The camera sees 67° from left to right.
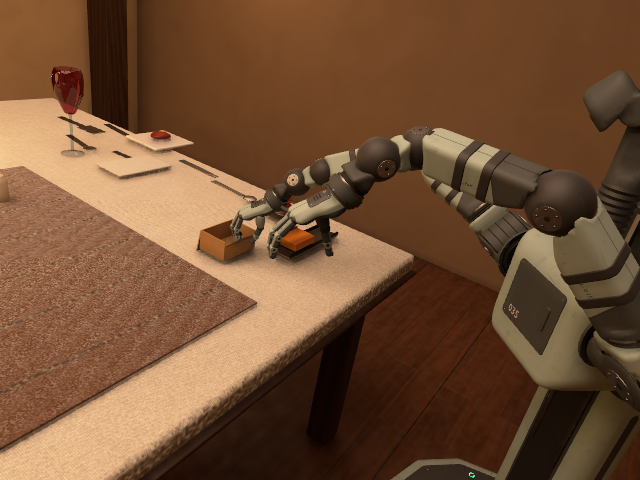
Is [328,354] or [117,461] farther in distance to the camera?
[328,354]

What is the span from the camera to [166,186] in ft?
5.514

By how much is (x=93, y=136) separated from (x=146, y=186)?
1.864 feet

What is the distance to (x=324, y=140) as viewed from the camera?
3395 millimetres

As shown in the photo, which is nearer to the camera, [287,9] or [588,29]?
[588,29]

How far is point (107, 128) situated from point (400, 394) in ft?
5.629

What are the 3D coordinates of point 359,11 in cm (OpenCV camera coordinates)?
(24.2, -139.9, 298.1)

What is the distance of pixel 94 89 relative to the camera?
158.01 inches

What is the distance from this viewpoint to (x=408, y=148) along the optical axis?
29.41 inches

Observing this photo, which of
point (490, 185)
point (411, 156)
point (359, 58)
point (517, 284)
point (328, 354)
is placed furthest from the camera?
point (359, 58)

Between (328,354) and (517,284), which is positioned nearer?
(517,284)

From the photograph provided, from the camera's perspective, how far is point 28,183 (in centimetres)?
150.9

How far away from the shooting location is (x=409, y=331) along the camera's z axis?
8.075 feet

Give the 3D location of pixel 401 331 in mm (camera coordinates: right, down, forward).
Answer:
(410, 461, 2450)

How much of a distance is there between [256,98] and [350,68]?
845 mm

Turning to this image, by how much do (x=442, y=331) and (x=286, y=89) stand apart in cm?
200.8

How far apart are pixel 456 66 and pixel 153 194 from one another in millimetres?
1929

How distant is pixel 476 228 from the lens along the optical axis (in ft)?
3.536

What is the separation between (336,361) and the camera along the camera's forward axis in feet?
5.176

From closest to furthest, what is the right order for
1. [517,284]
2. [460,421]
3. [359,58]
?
[517,284] → [460,421] → [359,58]

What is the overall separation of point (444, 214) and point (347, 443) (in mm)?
1693

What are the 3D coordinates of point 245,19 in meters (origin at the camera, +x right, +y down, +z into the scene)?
(-0.534, -1.581, 3.490)

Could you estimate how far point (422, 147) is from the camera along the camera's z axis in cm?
74.3
